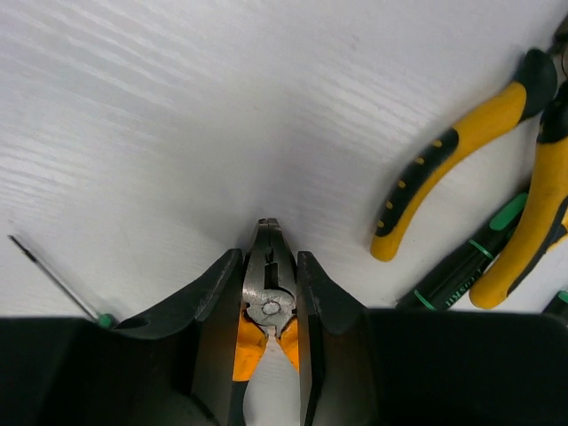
Input: Work out how far the surface at (382, 22) is from the camera's viewpoint. (Unit: cm) Digits only.
Output: 11.8
Input: Estimate the camera's range to the surface at (35, 313). (Unit: cm) Digits only.
Output: 14.8
Input: please estimate depth for the surface at (344, 111)
(Unit: cm) Digits only.
Output: 12.9
Input: does the camera sit more than 30 centimetres from the surface at (356, 157)
Output: nope
Input: What is the depth value of the surface at (501, 284) (cm)? Digits only.
Output: 14.4
